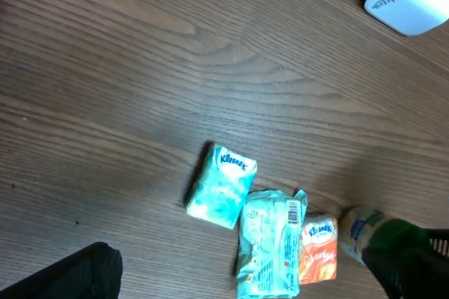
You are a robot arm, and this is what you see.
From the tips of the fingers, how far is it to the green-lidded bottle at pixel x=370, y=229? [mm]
270 millimetres.
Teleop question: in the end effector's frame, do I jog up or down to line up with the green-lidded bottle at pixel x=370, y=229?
Down.
